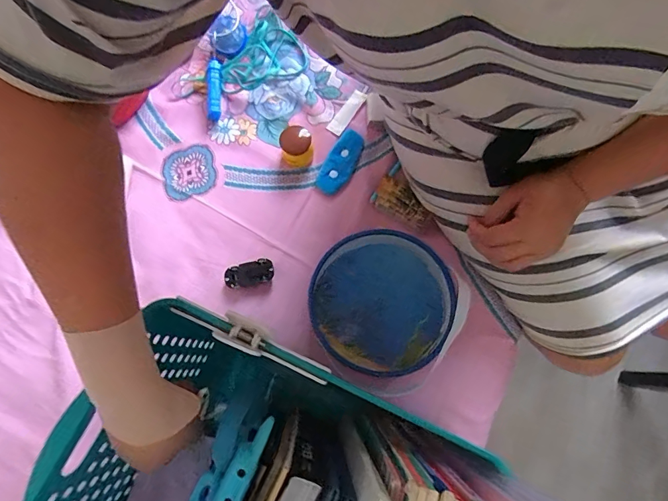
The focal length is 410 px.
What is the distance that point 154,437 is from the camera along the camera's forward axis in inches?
12.29

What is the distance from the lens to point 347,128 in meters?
0.621

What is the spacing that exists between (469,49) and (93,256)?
0.994ft

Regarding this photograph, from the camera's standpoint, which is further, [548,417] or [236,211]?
[548,417]

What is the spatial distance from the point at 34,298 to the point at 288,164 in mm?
402

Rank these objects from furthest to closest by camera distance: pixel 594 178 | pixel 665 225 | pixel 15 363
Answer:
1. pixel 15 363
2. pixel 665 225
3. pixel 594 178

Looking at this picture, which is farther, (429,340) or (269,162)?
(269,162)

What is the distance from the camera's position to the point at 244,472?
0.950ft

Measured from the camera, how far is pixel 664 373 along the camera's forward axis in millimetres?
883

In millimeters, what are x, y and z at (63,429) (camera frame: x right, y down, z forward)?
(-219, 145, 333)

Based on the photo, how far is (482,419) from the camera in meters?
0.518

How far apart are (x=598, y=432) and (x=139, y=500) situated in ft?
3.407

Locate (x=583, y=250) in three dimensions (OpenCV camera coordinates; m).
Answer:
(0.298, 0.000, 0.492)

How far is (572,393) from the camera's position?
3.407 ft

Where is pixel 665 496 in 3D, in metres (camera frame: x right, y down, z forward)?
(0.903, 0.670, 1.120)

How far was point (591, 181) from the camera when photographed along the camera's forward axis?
43.5 cm

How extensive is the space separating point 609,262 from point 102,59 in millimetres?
560

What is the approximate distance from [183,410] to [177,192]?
384 mm

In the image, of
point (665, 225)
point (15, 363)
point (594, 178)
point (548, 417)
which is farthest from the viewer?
point (548, 417)

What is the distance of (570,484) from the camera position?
0.975m

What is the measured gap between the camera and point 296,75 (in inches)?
25.64

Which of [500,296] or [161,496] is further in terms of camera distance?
[500,296]

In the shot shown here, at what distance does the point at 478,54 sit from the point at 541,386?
0.994 m
